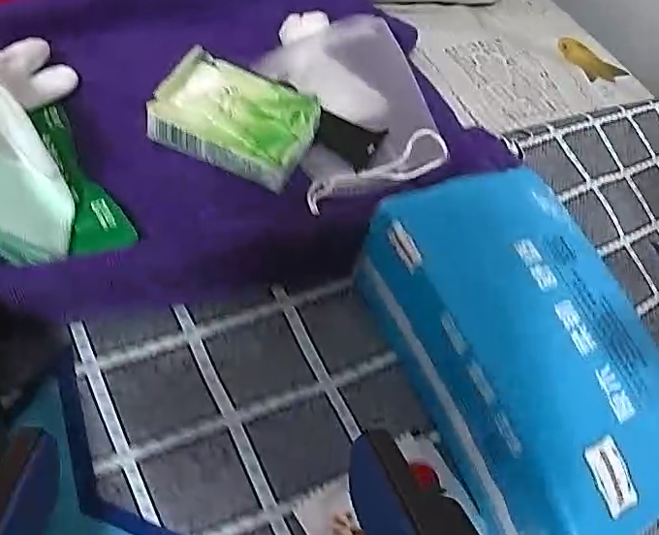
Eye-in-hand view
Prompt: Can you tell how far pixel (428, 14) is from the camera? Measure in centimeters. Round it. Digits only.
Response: 44

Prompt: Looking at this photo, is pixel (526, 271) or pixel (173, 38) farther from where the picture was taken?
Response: pixel (173, 38)

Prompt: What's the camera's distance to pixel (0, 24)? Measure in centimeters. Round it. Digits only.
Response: 30

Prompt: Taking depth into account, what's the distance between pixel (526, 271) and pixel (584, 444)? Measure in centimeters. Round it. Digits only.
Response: 7

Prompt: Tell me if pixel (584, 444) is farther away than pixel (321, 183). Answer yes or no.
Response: No.

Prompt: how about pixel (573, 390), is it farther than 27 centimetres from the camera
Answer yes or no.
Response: No.

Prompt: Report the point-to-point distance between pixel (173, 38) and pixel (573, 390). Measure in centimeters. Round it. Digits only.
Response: 30

